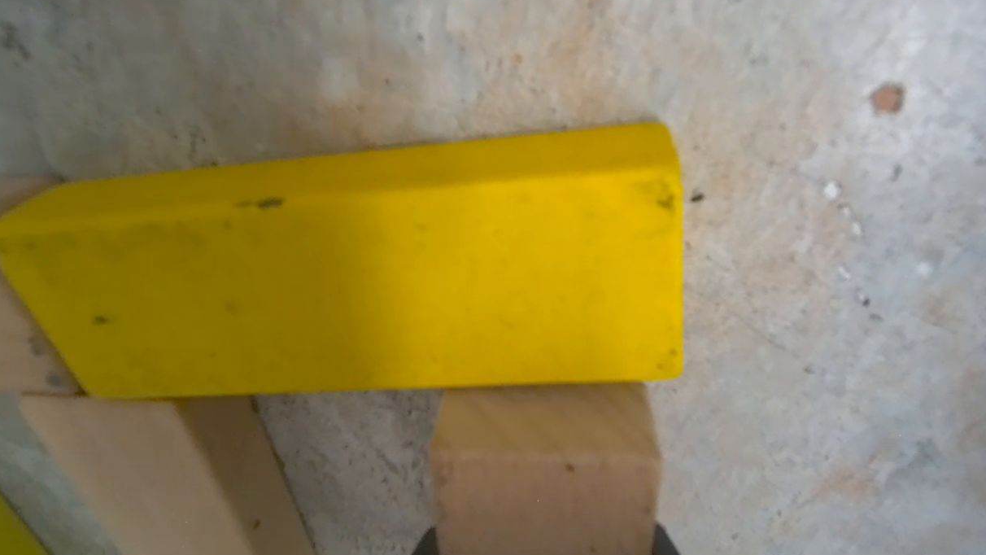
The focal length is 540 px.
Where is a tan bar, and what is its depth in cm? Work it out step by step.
Position in the image: (547, 508)
Opposite edges: (438, 540), (653, 540)
Size in pixels = 653 - 438 = 215 px
Physical size ≈ 3.0 cm
Depth = focal length * physical size / size in pixels = 540 * 3.0 / 215 = 7.5 cm
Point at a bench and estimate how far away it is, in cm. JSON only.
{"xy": [974, 146], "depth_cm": 6.7}
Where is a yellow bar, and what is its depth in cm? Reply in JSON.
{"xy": [339, 264], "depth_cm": 6.7}
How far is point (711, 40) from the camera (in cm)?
6.3
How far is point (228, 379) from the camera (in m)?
0.078
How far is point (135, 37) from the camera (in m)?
0.066
